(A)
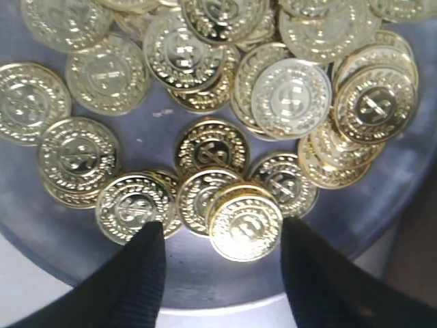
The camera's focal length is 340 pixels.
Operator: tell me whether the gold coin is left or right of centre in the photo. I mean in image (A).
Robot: Right.
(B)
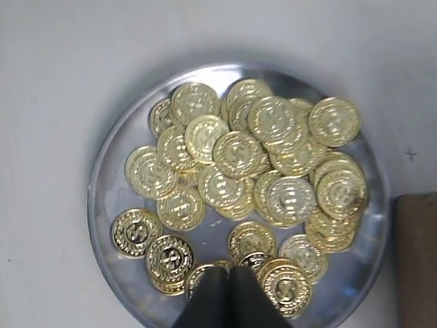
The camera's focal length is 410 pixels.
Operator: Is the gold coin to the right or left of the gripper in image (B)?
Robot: Left.
